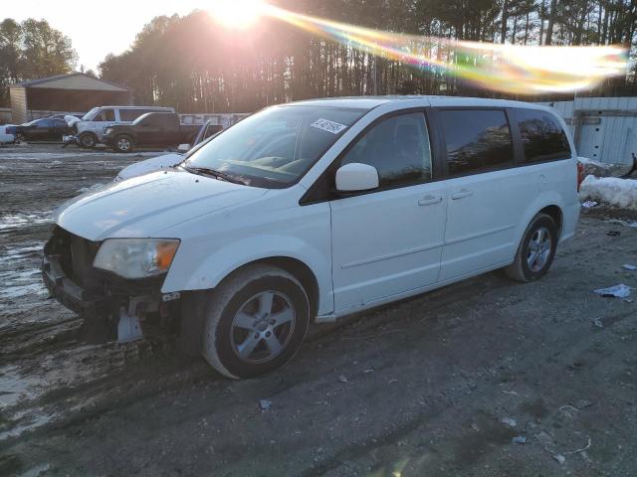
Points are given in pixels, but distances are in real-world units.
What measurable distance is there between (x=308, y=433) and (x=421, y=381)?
3.08 ft

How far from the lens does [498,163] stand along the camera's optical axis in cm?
450

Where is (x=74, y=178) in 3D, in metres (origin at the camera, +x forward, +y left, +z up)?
(13.42, 6.58, 1.62)

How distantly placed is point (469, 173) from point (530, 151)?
3.46 ft

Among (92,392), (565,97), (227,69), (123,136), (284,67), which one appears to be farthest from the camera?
(227,69)

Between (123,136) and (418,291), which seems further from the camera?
(123,136)

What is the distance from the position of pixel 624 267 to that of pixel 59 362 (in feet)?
19.3

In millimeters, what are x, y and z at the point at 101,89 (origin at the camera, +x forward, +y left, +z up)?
(44938, 19597, 13408)

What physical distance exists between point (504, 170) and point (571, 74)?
27596mm

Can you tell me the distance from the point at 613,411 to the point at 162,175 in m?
3.48

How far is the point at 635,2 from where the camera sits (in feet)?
89.6

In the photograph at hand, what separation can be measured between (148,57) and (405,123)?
234ft

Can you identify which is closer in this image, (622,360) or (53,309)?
(622,360)

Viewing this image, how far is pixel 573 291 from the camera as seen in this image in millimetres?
5020

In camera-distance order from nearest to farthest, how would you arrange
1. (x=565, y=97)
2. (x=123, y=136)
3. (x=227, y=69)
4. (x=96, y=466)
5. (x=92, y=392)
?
(x=96, y=466) → (x=92, y=392) → (x=123, y=136) → (x=565, y=97) → (x=227, y=69)

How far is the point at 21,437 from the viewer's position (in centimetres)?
270

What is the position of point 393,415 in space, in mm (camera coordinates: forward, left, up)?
(2963, -446, -1056)

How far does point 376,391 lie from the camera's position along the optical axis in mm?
3221

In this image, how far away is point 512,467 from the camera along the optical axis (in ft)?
8.36

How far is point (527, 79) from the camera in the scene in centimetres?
3102

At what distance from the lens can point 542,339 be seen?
13.0ft

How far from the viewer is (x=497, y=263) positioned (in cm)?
473

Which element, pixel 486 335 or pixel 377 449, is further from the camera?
pixel 486 335
